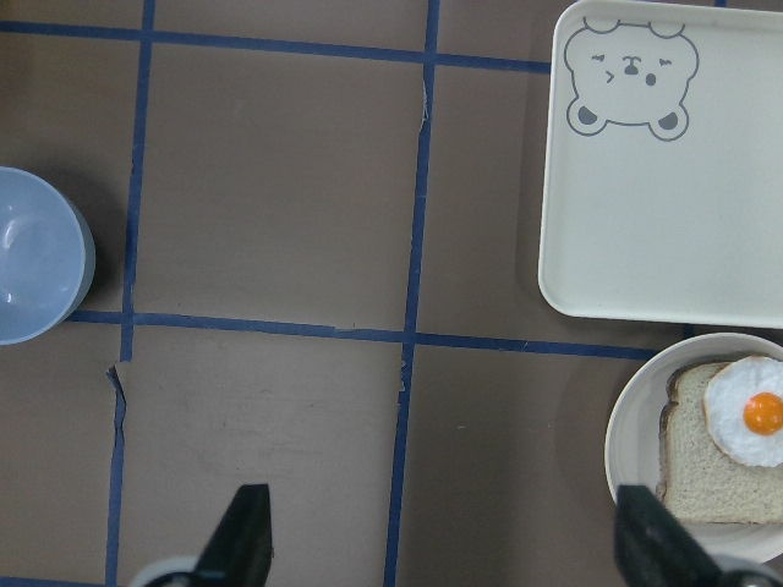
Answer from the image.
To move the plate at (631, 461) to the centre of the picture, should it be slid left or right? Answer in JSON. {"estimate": "left"}
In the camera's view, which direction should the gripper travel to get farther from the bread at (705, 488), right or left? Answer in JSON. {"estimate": "left"}
